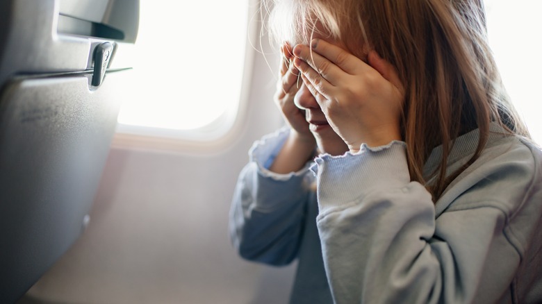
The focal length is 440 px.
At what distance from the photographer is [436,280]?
50 cm

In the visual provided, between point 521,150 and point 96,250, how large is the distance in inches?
34.9

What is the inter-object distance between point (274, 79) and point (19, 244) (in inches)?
24.4

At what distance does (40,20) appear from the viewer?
0.34 metres

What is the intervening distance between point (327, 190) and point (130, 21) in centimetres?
37

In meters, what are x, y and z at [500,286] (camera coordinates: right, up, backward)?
(0.28, -0.16, -0.53)

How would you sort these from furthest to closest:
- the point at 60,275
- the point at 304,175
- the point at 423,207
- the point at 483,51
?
the point at 60,275
the point at 304,175
the point at 483,51
the point at 423,207

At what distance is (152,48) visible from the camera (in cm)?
102

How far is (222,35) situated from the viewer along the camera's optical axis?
101cm

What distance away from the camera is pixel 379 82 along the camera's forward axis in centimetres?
56

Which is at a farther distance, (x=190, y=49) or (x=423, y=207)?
(x=190, y=49)

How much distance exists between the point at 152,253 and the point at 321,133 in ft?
1.90

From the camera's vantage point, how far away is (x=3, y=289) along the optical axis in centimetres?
49

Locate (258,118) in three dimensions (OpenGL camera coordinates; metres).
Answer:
(-0.03, 0.08, -1.00)

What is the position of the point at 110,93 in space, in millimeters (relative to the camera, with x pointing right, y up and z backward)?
(-219, 80, -604)

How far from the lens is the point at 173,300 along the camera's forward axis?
1014mm

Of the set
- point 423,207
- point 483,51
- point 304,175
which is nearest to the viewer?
point 423,207

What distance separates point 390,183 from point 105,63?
1.20ft

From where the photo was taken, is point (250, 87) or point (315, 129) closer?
point (315, 129)

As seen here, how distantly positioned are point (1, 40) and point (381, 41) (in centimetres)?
45

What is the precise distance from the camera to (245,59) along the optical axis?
977 mm

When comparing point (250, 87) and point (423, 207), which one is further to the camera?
point (250, 87)

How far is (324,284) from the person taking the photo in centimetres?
82
